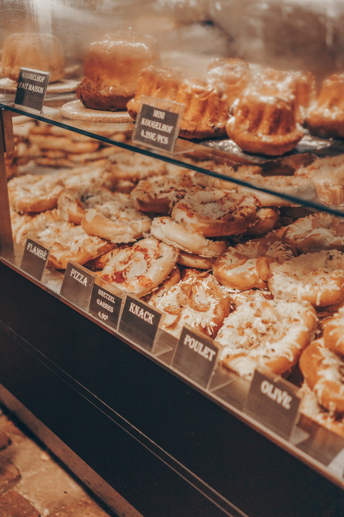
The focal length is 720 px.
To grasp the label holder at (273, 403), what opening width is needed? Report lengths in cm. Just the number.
6.5
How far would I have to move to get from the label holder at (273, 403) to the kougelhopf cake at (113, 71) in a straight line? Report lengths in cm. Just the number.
54.5
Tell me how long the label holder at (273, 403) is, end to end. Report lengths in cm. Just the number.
9.4
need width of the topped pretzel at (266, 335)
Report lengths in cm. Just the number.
13.3
